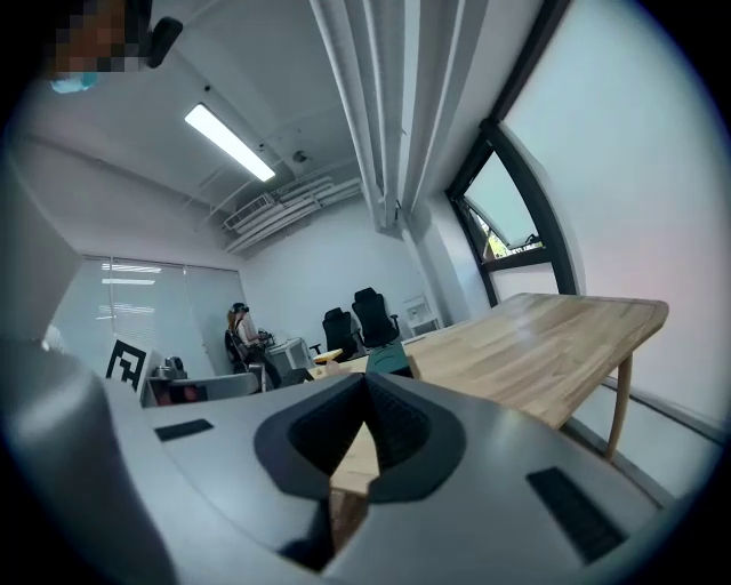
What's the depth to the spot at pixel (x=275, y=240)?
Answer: ~3.10 m
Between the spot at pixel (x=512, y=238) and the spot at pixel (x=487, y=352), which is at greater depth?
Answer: the spot at pixel (x=512, y=238)
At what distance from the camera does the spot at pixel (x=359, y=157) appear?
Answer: ~1.12 m
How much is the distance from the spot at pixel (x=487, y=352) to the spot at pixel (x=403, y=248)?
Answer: ~2.52 m
